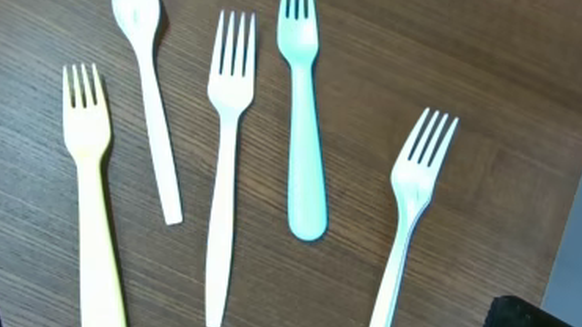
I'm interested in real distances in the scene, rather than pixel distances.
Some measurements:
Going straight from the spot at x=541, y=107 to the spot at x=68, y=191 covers 30 cm.
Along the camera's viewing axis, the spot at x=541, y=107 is 34 cm out.
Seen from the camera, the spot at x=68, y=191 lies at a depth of 27 cm.
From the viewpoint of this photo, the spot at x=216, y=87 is 30 cm away.
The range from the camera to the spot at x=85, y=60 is 29 cm.
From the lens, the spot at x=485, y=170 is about 33 cm away.
